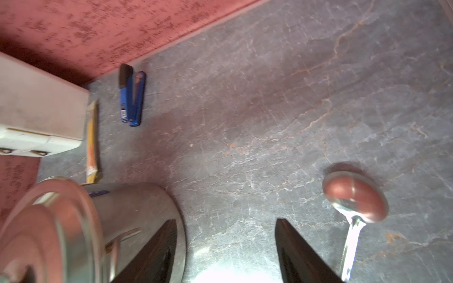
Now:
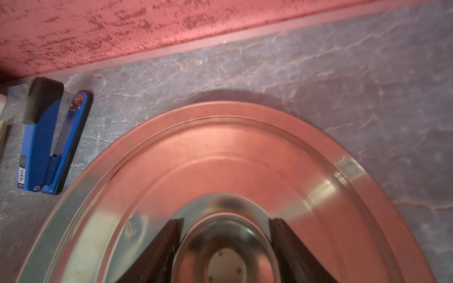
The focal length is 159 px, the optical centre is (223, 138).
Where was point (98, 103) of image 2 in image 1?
[150, 76]
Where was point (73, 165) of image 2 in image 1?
[144, 109]
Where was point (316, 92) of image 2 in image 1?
[262, 38]
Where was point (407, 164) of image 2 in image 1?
[299, 57]
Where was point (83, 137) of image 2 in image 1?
[146, 95]
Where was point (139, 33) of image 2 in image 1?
[167, 31]
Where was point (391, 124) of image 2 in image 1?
[293, 42]
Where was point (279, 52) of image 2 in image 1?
[244, 23]
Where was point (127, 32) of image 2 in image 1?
[160, 32]
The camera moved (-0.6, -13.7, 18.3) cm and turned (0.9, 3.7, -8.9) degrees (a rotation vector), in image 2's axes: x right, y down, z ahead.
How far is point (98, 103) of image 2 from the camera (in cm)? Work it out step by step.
Same point in image 1: (150, 76)
Lens distortion: small
Corrected for the turn = (150, 76) rotated by (-0.9, -3.7, 8.9) degrees = (148, 65)
Disparity in x = 148 - 98 = 50 px
Pixels from centre = 148 - 223 = -75 px
Depth = (focal length × move right - pixels from centre × move ahead) / disparity = (159 × (-0.6) - (-75) × 18.3) / 50 = (-95.4 - (-1372.5)) / 50 = 1277.1 / 50 = 25.5 cm
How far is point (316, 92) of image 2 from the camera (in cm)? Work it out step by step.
Same point in image 1: (262, 38)
Lens distortion: small, but non-square pixels can throw off triangulation
Depth ≈ 16.7 cm
